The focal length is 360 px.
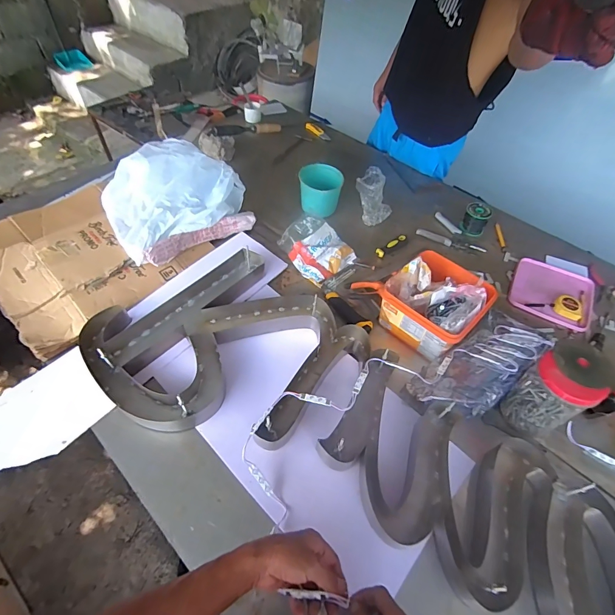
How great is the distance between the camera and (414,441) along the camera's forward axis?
0.677 metres

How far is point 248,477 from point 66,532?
3.465 ft

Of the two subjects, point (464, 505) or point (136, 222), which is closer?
point (464, 505)

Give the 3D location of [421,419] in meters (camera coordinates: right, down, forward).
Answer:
(0.219, 0.215, 0.696)

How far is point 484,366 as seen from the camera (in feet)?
2.366

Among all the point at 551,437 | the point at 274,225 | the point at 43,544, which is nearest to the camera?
the point at 551,437

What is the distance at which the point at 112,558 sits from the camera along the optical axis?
1200mm

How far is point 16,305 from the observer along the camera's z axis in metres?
0.816

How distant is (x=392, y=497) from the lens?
0.611 meters

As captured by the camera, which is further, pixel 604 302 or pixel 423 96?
pixel 423 96

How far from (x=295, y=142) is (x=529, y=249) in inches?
34.50

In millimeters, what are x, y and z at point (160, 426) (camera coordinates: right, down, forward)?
(-278, 225, 686)

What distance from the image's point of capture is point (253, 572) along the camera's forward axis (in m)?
0.439

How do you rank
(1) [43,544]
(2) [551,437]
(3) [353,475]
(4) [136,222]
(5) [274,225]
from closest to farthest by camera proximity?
(3) [353,475] → (2) [551,437] → (4) [136,222] → (5) [274,225] → (1) [43,544]

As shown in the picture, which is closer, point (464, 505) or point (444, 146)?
point (464, 505)

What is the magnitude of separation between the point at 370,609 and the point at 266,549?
15.3 centimetres

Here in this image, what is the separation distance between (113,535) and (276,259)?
1121mm

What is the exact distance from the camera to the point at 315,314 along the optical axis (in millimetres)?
848

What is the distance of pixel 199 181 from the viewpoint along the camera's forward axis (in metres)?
0.945

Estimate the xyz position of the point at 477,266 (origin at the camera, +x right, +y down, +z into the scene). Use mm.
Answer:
(471, -113, 1000)

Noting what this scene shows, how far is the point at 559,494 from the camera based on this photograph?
64.1 cm

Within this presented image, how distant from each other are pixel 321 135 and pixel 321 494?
124.6cm

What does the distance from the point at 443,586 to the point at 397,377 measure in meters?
0.347
